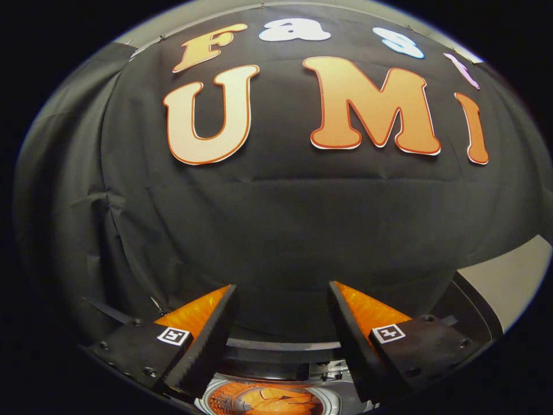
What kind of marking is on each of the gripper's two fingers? Each has a small black and white square marker.
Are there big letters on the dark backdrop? Yes, there are big letters on the dark backdrop.
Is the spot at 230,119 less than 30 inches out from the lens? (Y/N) Y
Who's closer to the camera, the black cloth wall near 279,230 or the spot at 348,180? the spot at 348,180
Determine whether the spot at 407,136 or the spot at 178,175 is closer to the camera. the spot at 407,136
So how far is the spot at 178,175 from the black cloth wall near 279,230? 13.5 inches
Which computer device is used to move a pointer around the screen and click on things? A mouse
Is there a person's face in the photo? No, there is no face in the photo.
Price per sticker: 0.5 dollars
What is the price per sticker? 0.5 dollars
